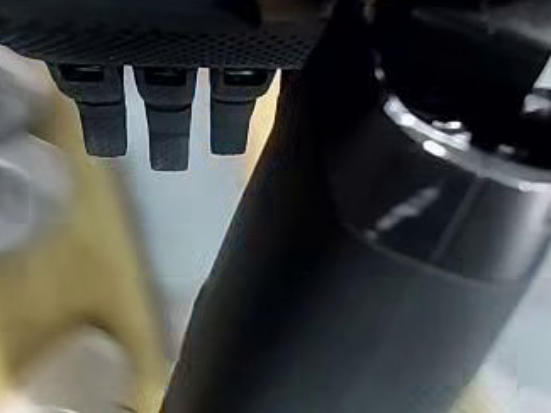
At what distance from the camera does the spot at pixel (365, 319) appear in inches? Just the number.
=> 2.1
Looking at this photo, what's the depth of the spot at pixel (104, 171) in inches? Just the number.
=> 21.0
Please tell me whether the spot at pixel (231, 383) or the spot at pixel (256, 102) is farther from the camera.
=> spot at pixel (256, 102)
